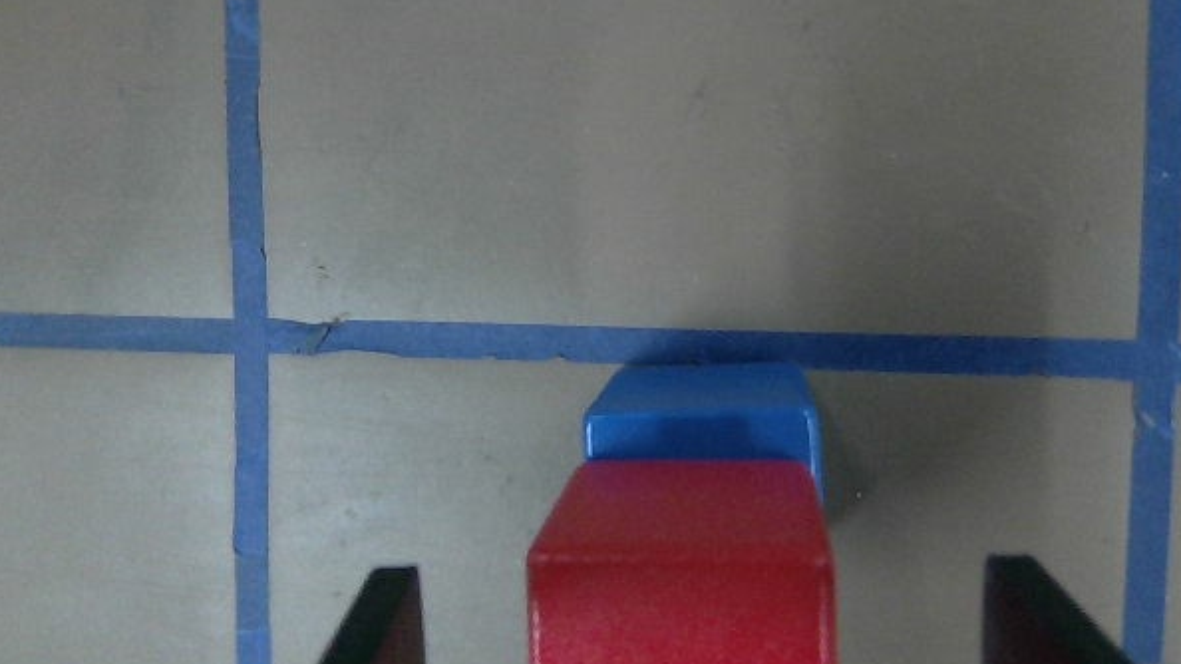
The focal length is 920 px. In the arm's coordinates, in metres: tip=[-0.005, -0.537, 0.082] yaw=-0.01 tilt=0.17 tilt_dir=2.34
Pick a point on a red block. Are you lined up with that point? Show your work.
Red block: at (684, 587)
Spot straight below the gripper: (696, 581)
Error right in the picture ≈ -0.001 m
Error up in the picture ≈ 0.002 m
Picture right, in the arm's axes = (cos(yaw), sin(yaw)) = (cos(-0.01), sin(-0.01)) = (1.000, -0.010)
Picture up, in the arm's axes = (-sin(yaw), cos(yaw)) = (0.010, 1.000)
Move = error right · picture right + error up · picture up = -0.001 · (1.000, -0.010) + 0.002 · (0.010, 1.000) = (-0.001, 0.002) m
Target = tip + move = (-0.005, -0.537) + (-0.001, 0.002) = (-0.006, -0.535) m
Distance to move = √((-0.001)² + 0.002²) = 0.002 m
Lined up (within 0.02 m)? 0.002 < 0.02, so yes
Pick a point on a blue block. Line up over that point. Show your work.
Blue block: at (710, 412)
Spot straight below the gripper: (696, 581)
Error right in the picture ≈ 0.002 m
Error up in the picture ≈ 0.023 m
Picture right, in the arm's axes = (cos(yaw), sin(yaw)) = (cos(-0.01), sin(-0.01)) = (1.000, -0.010)
Picture up, in the arm's axes = (-sin(yaw), cos(yaw)) = (0.010, 1.000)
Move = error right · picture right + error up · picture up = 0.002 · (1.000, -0.010) + 0.023 · (0.010, 1.000) = (0.002, 0.023) m
Target = tip + move = (-0.005, -0.537) + (0.002, 0.023) = (-0.003, -0.514) m
Distance to move = √(0.002² + 0.023²) = 0.023 m
Lined up before moving (within 0.02 m)? 0.023 ≥ 0.02, so no
